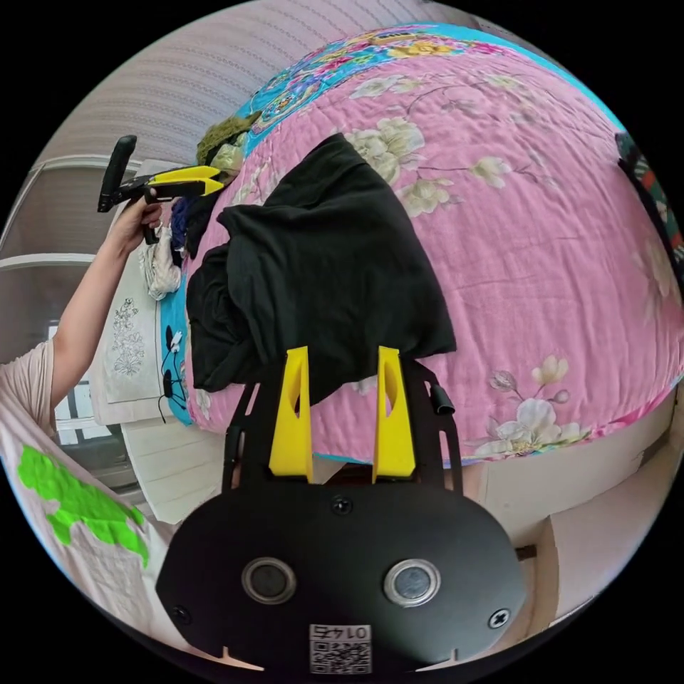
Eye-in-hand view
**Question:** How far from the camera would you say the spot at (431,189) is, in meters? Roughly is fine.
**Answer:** Estimated at 0.21 m.

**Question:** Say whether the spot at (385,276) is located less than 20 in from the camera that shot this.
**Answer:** yes

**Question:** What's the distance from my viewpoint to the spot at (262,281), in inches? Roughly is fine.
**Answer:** It's about 13 in away.

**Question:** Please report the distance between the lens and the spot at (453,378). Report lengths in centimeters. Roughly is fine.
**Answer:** Approximately 22 cm.

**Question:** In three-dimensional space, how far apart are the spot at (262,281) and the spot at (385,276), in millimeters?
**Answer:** That's roughly 221 mm.

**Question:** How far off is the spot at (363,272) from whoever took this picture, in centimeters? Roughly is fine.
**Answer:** About 25 cm.

